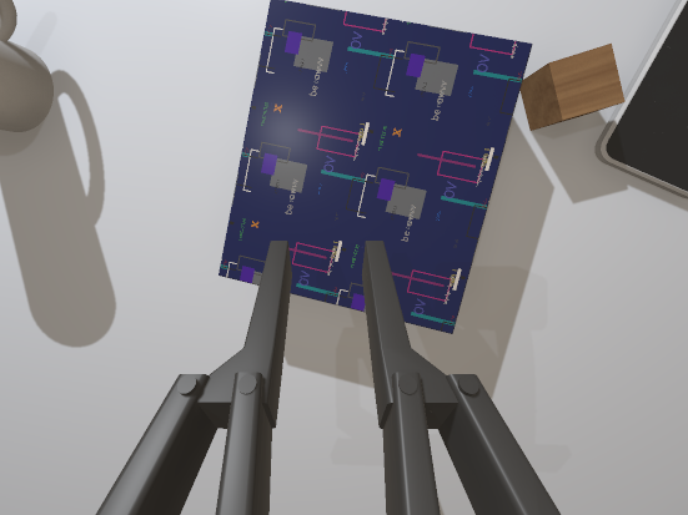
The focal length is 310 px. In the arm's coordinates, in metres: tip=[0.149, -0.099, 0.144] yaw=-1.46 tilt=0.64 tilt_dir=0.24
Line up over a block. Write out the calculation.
Block: at (572, 87)
Spot straight below the gripper: (334, 239)
Offset right in the picture ≈ 0.131 m
Offset up in the picture ≈ 0.084 m
Picture right, in the arm's axes = (cos(yaw), sin(yaw)) = (cos(-1.46), sin(-1.46)) = (0.111, -0.994)
Picture up, in the arm's axes = (-sin(yaw), cos(yaw)) = (0.994, 0.111)
Move = offset right × picture right + offset up × picture up = 0.131 × (0.111, -0.994) + 0.084 × (0.994, 0.111) = (0.098, -0.121) m
Goal = tip + move = (0.149, -0.099) + (0.098, -0.121) = (0.247, -0.220) m
Distance to move = √(0.098² + (-0.121)²) = 0.156 m
Lined up before moving (within 0.02 m)? 0.156 ≥ 0.02, so no
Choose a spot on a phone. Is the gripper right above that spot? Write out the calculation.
Phone: at (678, 92)
Spot straight below the gripper: (334, 239)
Offset right in the picture ≈ 0.207 m
Offset up in the picture ≈ 0.087 m
Picture right, in the arm's axes = (cos(yaw), sin(yaw)) = (cos(-1.46), sin(-1.46)) = (0.111, -0.994)
Picture up, in the arm's axes = (-sin(yaw), cos(yaw)) = (0.994, 0.111)
Move = offset right × picture right + offset up × picture up = 0.207 × (0.111, -0.994) + 0.087 × (0.994, 0.111) = (0.109, -0.196) m
Goal = tip + move = (0.149, -0.099) + (0.109, -0.196) = (0.258, -0.295) m
Distance to move = √(0.109² + (-0.196)²) = 0.224 m
Lined up (within 0.02 m)? 0.224 ≥ 0.02, so no
